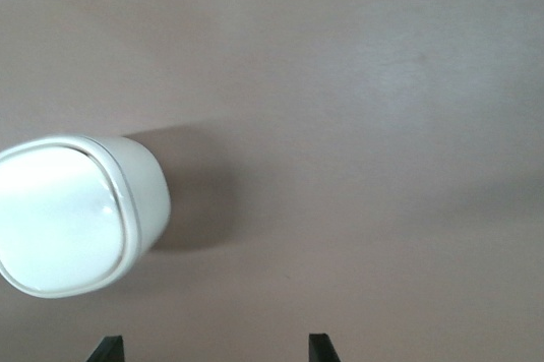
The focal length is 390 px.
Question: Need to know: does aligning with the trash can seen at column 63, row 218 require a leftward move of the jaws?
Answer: yes

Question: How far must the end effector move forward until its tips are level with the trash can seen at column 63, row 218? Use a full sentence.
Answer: In the gripper's forward direction, the gap from the tips to the trash can seen at column 63, row 218 measures 160 millimeters.

